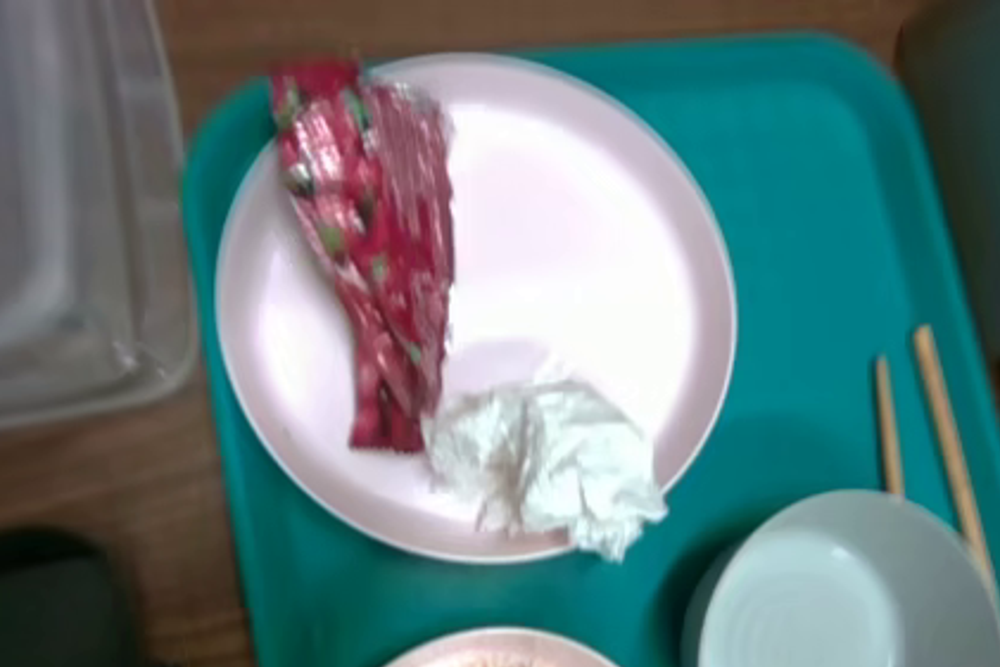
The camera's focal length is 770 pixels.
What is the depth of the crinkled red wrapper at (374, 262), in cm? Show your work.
Actual span ≈ 13.2 cm
Endpoints: (353, 61), (394, 449)
Span in pixels = sqrt((394 - 353)^2 + (449 - 61)^2) = 390 px
Distance = focal length * actual span / span in pixels = 770 * 13.2 / 390 = 26.1 cm
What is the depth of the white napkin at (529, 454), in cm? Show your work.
Actual span ≈ 8.0 cm
Endpoints: (427, 430), (655, 485)
Span in pixels = sqrt((655 - 427)^2 + (485 - 430)^2) = 235 px
Distance = focal length * actual span / span in pixels = 770 * 8.0 / 235 = 26.2 cm
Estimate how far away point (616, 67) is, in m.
0.32
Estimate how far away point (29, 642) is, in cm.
24.8
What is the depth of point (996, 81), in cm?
32.0
